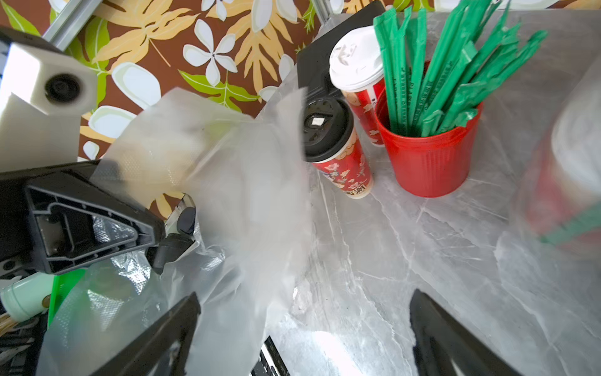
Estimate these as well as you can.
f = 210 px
Imagine showing someone this image flipped left-to-right; which object would they see farther left, the black lid near (328, 118) or the red cup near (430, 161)?
Answer: the red cup
If a divider is placed between the black lid near (328, 118) and the red cup, on which side of it in the image does the red cup end up, left or right?
Answer: right
In the unaltered camera image, is the white lid near (355, 59) to the left or right of the gripper?
Answer: right
In a top-to-bottom list of what's in the photo, would the white lid near (355, 59) be placed ahead of the red cup?
Answer: yes
If you slide a card upward over the picture from the bottom, which of the white lid near (355, 59) or the red cup disappears sooner?
Answer: the red cup
